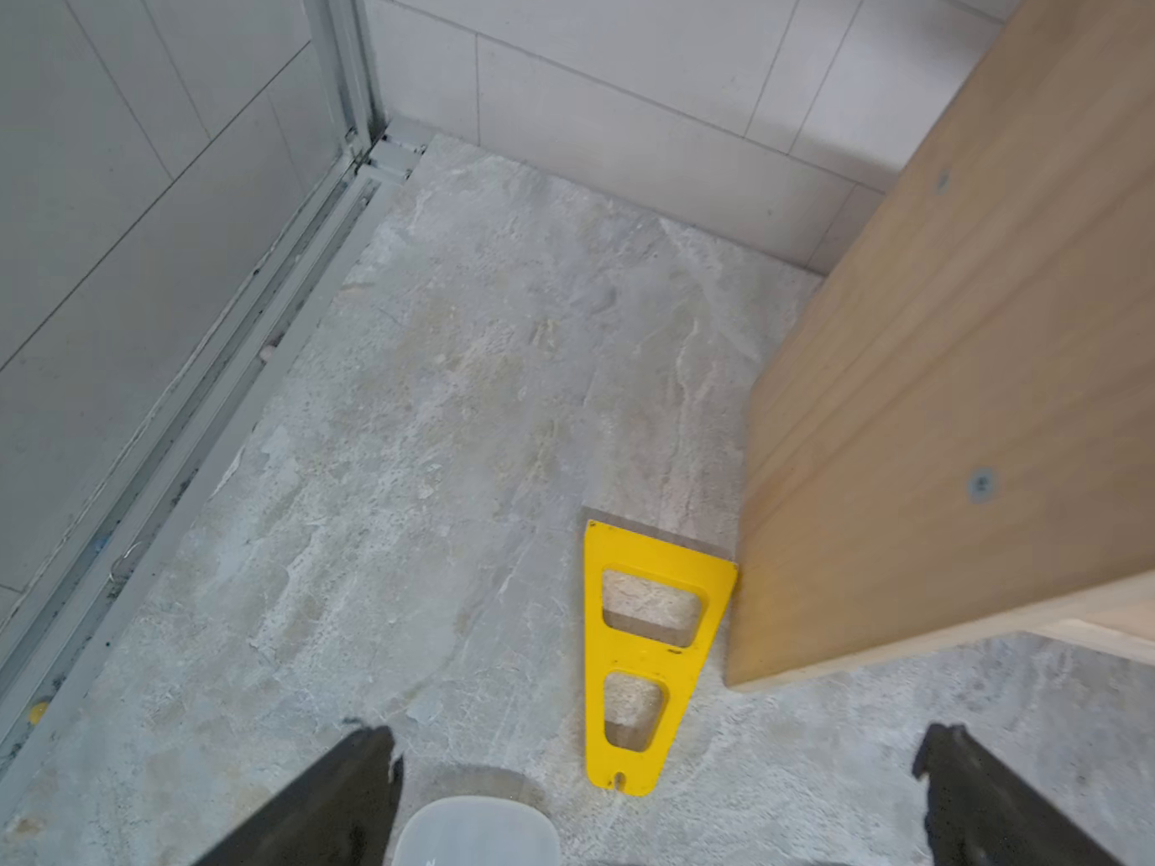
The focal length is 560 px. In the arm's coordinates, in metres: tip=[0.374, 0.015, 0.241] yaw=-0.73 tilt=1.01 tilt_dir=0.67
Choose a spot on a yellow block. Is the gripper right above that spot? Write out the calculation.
Yellow block: at (624, 552)
Going straight down, the gripper lands at: (545, 768)
Offset right in the picture ≈ 0.034 m
Offset up in the picture ≈ 0.103 m
Picture right, in the arm's axes = (cos(yaw), sin(yaw)) = (cos(-0.73), sin(-0.73)) = (0.745, -0.667)
Picture up, in the arm's axes = (-sin(yaw), cos(yaw)) = (0.667, 0.745)
Move = offset right × picture right + offset up × picture up = 0.034 × (0.745, -0.667) + 0.103 × (0.667, 0.745) = (0.094, 0.054) m
Goal = tip + move = (0.374, 0.015) + (0.094, 0.054) = (0.468, 0.069) m
Length of the move = √(0.094² + 0.054²) = 0.108 m
Lined up (within 0.02 m)? 0.108 ≥ 0.02, so no
